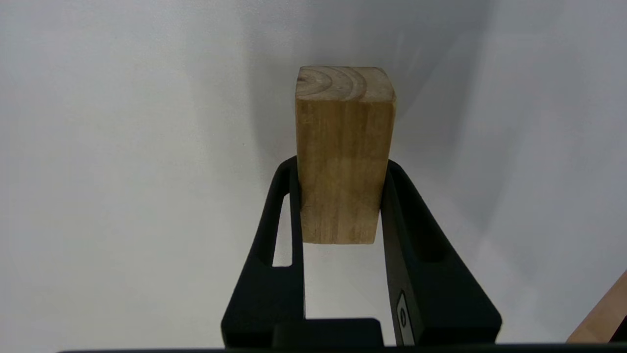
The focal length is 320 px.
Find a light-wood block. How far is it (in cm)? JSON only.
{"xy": [343, 147], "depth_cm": 9.5}
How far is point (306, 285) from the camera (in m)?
0.193
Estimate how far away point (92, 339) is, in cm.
24.0
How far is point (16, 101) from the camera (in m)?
0.128
